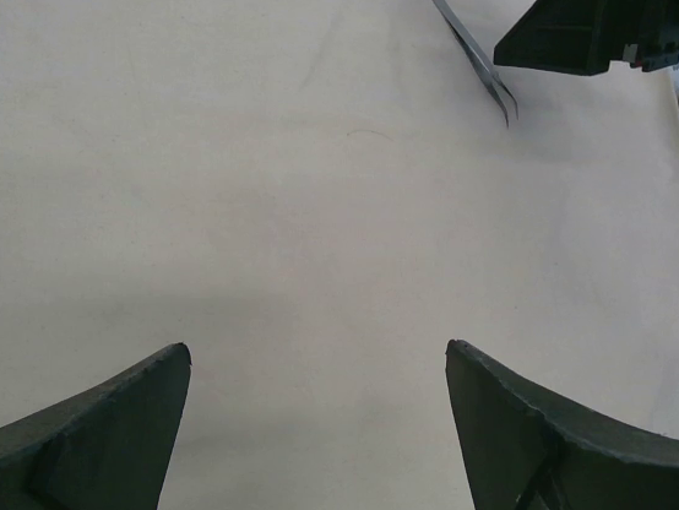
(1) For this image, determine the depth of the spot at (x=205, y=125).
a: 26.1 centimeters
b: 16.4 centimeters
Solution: a
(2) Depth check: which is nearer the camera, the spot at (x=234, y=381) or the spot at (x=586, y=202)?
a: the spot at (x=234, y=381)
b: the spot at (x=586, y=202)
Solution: a
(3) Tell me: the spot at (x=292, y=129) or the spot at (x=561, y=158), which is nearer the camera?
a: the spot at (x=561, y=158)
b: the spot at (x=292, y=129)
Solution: b
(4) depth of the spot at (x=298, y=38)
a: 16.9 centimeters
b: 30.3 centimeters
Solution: b
